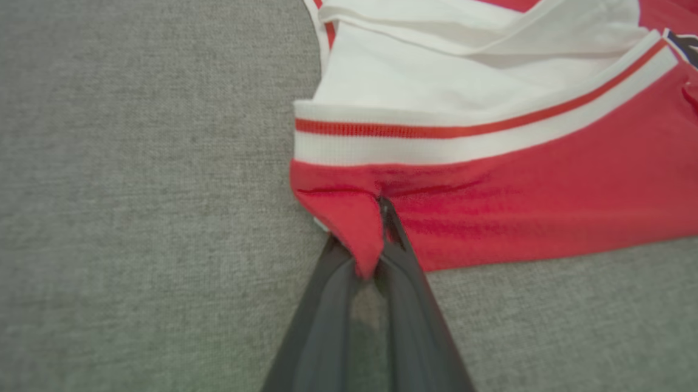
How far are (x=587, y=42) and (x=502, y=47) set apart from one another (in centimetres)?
3.8

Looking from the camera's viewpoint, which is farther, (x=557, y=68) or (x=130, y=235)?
(x=557, y=68)

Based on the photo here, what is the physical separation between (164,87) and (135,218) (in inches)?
1.91

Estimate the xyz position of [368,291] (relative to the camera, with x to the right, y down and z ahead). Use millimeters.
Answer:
(5, 27, 83)

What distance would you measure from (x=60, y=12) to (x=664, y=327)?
0.247m

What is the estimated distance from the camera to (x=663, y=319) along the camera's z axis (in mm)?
85

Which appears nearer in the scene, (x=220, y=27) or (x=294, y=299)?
(x=294, y=299)

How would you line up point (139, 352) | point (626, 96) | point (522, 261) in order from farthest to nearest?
point (626, 96) > point (522, 261) > point (139, 352)

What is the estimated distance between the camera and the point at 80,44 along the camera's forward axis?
0.357 ft

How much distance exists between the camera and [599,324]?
0.083 metres

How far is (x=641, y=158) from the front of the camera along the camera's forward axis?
0.360ft

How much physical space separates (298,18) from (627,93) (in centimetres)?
13.8

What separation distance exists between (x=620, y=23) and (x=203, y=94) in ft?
0.546

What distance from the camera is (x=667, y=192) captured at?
106 millimetres

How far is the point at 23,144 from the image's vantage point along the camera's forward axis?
0.294 ft

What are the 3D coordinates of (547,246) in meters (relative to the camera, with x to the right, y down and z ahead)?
(0.064, 0.016, 0.094)

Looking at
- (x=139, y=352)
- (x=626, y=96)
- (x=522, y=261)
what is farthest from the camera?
(x=626, y=96)

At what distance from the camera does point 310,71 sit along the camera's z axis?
0.366 ft

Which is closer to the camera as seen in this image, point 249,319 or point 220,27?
point 249,319

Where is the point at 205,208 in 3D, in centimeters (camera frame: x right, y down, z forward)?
(-4.1, 0.4, 8.6)

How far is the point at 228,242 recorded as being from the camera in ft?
0.272

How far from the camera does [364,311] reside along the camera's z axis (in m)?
0.081

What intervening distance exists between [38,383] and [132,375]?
0.88 inches
